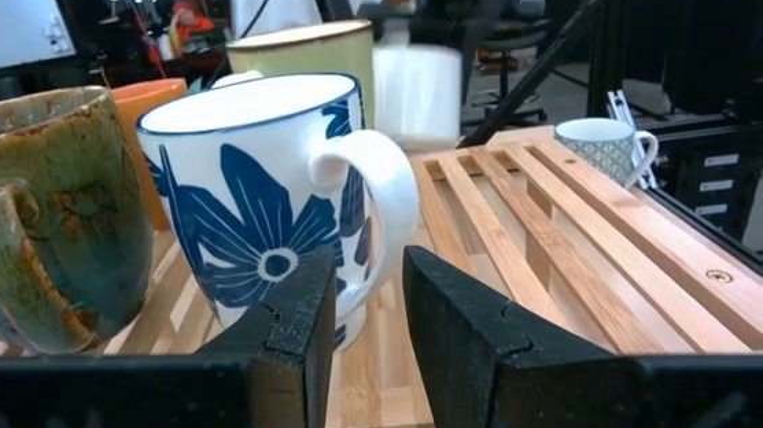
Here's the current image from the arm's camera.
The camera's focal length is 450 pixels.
What is the lateral distance, with direction, from the gripper tips to the blue-flowered mug at pixel (264, 158)?
30 millimetres to the left
gripper pushed 74 millimetres where it points... still short of the blue-flowered mug at pixel (264, 158)? Answer yes or no.
no
Going 10 millimetres along the direction the fingers point: short of the olive green mug at pixel (19, 232) still? Answer yes or no.
yes
Does the direction the gripper faces take it within 10 millimetres of the white handle at pixel (365, 150)? Answer yes or no.
no
how far up or down should you move the gripper, in its own frame, to line up on the blue-flowered mug at pixel (264, 158)?
18 millimetres up
Is the target, the olive green mug at pixel (19, 232), left or right of where the fingers are?
left
